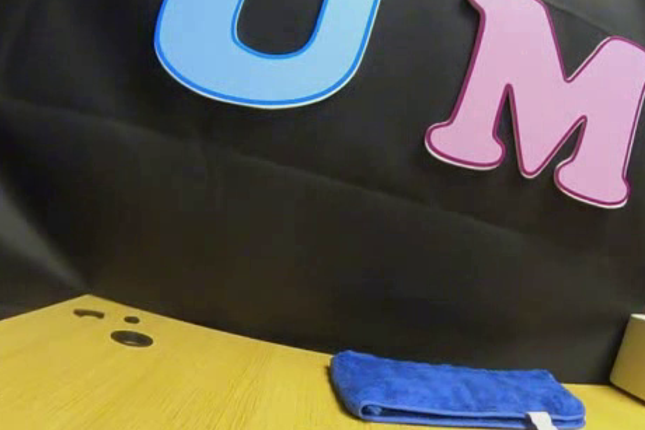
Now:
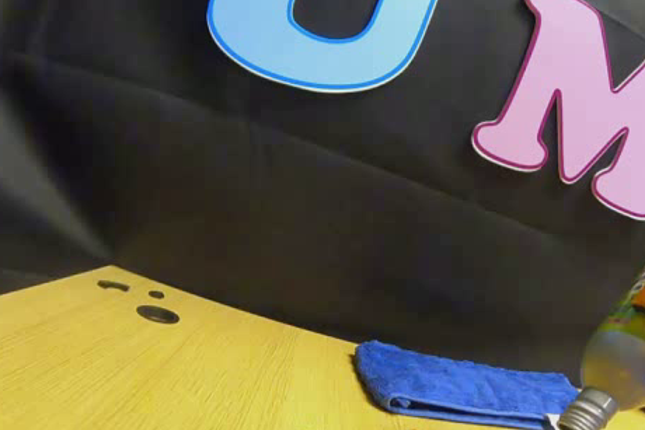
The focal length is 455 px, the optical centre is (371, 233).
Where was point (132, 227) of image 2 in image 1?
[103, 256]
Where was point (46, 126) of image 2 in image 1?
[13, 161]
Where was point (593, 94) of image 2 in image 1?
[547, 85]
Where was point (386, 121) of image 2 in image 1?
[338, 131]
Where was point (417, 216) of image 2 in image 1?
[378, 223]
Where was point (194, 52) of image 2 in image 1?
[145, 79]
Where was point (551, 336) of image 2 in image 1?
[528, 333]
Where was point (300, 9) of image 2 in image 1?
[244, 27]
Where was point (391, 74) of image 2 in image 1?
[338, 85]
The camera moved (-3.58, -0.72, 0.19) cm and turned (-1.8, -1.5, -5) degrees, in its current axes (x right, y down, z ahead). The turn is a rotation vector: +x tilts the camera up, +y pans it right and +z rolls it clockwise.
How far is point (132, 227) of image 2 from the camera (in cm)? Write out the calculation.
Same point in image 1: (103, 256)
Lens distortion: too large to triangulate
Depth by eye: about 63.3 cm
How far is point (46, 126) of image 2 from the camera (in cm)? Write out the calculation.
Same point in image 1: (13, 161)
Lens distortion: too large to triangulate
Depth by eye: about 53.1 cm
